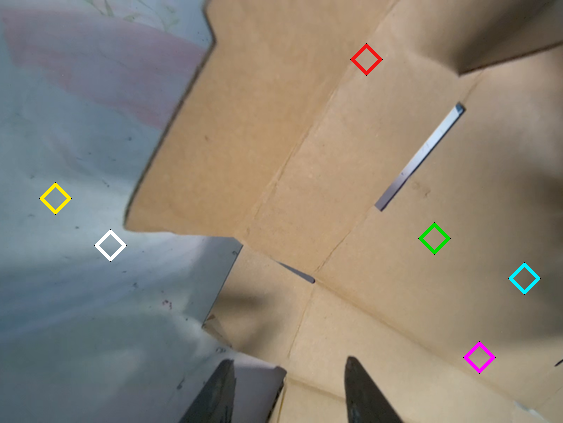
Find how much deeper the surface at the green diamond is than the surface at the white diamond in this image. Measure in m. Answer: 0.025 m
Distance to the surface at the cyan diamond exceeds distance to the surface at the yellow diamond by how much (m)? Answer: 0.049 m
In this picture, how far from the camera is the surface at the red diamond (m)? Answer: 0.087 m
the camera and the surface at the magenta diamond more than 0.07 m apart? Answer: yes
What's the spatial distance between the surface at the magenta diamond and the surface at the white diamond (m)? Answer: 0.266 m
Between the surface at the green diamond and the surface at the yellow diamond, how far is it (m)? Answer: 0.180 m
